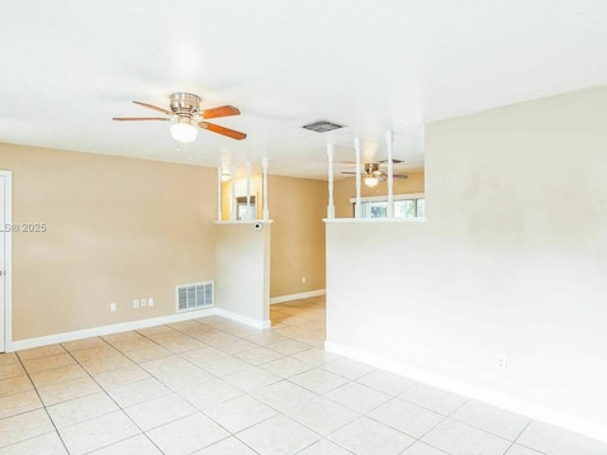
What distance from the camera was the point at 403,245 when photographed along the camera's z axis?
3877 millimetres

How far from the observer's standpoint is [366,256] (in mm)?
4211

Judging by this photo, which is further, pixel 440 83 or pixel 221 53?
pixel 440 83

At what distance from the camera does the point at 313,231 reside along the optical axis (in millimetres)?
8203

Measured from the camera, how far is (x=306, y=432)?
2760 millimetres

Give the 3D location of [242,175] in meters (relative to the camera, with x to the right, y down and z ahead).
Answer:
(-1.20, -1.01, 7.26)

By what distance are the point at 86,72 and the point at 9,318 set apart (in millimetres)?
3612

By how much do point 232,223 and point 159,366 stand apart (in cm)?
265

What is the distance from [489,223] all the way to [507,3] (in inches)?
77.0

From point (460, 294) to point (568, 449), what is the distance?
4.20 feet

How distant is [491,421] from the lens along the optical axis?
9.79 feet

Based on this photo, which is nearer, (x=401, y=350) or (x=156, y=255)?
(x=401, y=350)

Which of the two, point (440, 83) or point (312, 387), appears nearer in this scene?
point (440, 83)

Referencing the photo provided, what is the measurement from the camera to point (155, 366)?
3981mm

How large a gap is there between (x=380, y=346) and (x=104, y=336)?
147 inches

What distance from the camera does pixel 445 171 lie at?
3.58m

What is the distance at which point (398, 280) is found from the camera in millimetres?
3913

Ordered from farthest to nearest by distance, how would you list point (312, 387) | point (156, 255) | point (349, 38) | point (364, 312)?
point (156, 255)
point (364, 312)
point (312, 387)
point (349, 38)

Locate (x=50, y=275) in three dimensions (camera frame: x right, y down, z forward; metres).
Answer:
(-3.28, 0.62, 4.70)

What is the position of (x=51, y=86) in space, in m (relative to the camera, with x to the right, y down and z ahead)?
(-1.83, -1.02, 2.64)

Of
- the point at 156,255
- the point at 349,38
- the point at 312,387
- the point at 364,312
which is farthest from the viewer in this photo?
the point at 156,255

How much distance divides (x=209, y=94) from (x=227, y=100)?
0.62 feet

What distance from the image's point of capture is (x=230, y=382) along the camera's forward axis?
3632 mm
